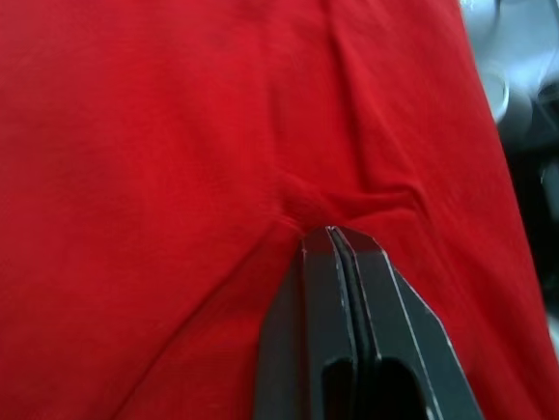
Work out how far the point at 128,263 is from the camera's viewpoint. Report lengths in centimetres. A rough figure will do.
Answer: 8 centimetres
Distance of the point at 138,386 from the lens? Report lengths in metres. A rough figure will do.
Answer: 0.08 metres
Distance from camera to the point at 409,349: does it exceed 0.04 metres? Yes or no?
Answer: yes
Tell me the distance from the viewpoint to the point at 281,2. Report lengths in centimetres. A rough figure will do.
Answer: 12 centimetres
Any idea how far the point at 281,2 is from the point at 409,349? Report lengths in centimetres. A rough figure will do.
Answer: 11 centimetres
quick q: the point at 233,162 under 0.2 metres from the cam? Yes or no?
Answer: yes
